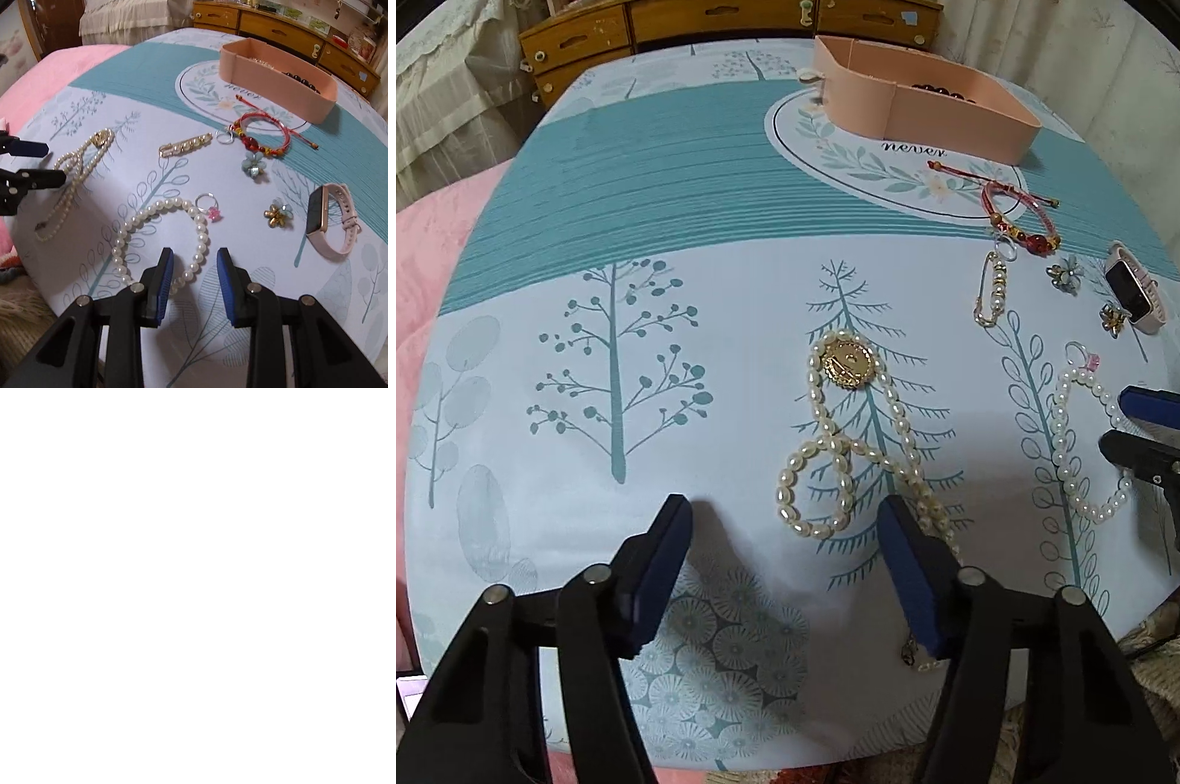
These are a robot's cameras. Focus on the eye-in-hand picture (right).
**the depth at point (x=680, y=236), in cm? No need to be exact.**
Roughly 17 centimetres.

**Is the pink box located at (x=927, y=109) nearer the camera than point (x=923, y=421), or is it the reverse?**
The closer one is point (x=923, y=421).

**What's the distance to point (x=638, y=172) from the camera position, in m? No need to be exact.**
Its depth is about 0.19 metres.

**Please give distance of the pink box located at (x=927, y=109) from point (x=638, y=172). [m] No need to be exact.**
Close to 0.20 metres.

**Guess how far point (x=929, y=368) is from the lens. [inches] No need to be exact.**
Its depth is about 6 inches.

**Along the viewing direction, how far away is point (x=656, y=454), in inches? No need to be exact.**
About 5 inches from the camera.

